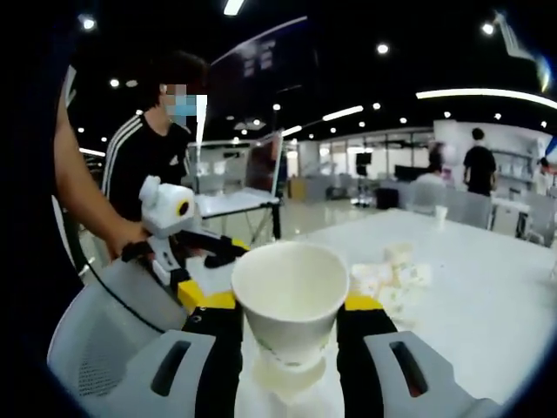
Tell me the distance from the viewpoint to point (298,249). I need it in meters. No need to be exact. Return JSON.
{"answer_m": 0.1}
Tell me the distance from the viewpoint to point (211,165). I need it in meters. No need to be exact. Return JSON.
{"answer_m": 5.7}
Tell me the distance from the viewpoint to point (323,196). I need it in meters. No need to be exact. Return JSON.
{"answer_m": 5.5}
Tell me the distance from the viewpoint to point (367,235). I need it in meters. No need to be exact. Return JSON.
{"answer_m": 0.7}
Tell me the distance from the viewpoint to point (439,156). I need it in meters. No need to be exact. Return JSON.
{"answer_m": 2.0}
